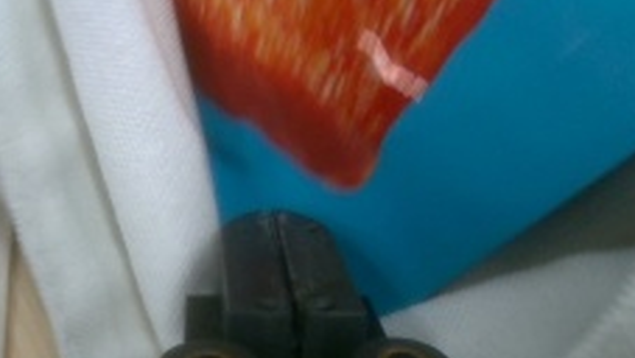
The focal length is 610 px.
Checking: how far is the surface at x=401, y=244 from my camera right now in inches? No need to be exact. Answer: 4 inches.
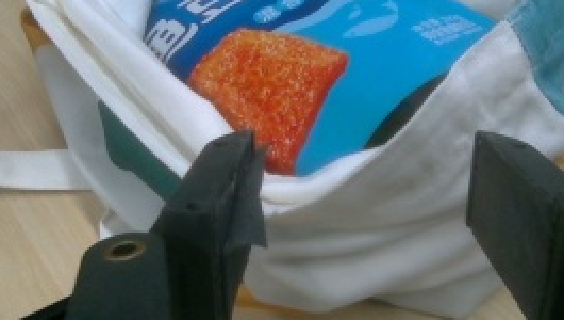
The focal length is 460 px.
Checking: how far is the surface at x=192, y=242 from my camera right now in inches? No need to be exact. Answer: 3 inches.
